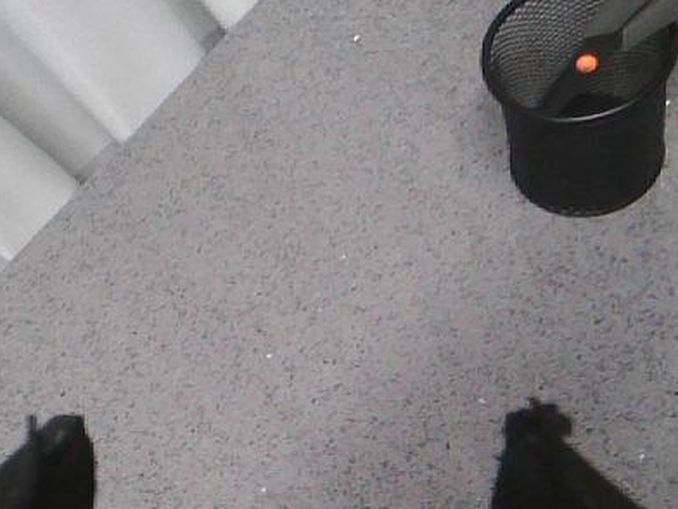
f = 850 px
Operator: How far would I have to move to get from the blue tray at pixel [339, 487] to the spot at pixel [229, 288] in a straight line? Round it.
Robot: I can't find the blue tray in this picture.
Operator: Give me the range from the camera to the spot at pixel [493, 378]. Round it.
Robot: The spot at pixel [493, 378] sits about 44 centimeters away.
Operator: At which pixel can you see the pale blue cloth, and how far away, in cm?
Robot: No pale blue cloth in view, so I can't say.
